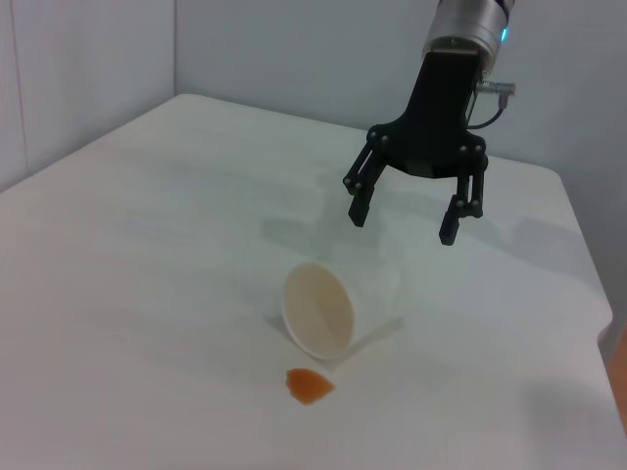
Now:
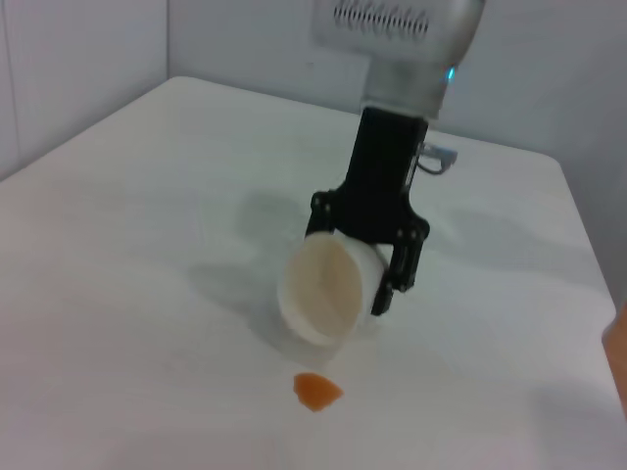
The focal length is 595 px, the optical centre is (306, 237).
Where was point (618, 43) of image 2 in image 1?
[615, 57]
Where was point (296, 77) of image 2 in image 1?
[299, 94]
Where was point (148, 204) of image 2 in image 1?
[150, 210]
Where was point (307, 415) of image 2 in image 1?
[296, 408]
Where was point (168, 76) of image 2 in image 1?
[174, 94]
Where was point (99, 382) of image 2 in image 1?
[94, 374]
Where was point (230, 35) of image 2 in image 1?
[235, 54]
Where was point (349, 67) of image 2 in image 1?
[350, 83]
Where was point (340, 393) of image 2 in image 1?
[332, 387]
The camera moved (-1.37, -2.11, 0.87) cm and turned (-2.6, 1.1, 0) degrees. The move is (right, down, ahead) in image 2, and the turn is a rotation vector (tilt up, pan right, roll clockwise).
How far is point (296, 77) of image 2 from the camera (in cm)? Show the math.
Same point in image 1: (299, 94)
Lens distortion: small
Corrected for the turn = (299, 94) rotated by (2.6, -1.1, 0) degrees = (287, 65)
Shift in y = 65 − 77 = -12 px
Pixels from centre = 65 − 237 = -172 px
Depth = (focal length × move down − pixels from centre × move ahead) ÷ shift = (595 × (-2.11) − (-172) × 0.87) ÷ (-12) = (-1255.45 − (-149.64)) ÷ (-12) = -1105.81 ÷ (-12) = 92.2 cm
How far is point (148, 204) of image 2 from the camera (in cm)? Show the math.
Same point in image 1: (150, 210)
Lens distortion: small
Corrected for the turn = (150, 210) rotated by (2.6, -1.1, 0) degrees = (137, 183)
Shift in y = 183 − 204 = -21 px
Pixels from centre = 183 − 237 = -54 px
Depth = (focal length × move down − pixels from centre × move ahead) ÷ shift = (595 × (-2.11) − (-54) × 0.87) ÷ (-21) = (-1255.45 − (-46.98)) ÷ (-21) = -1208.47 ÷ (-21) = 57.5 cm
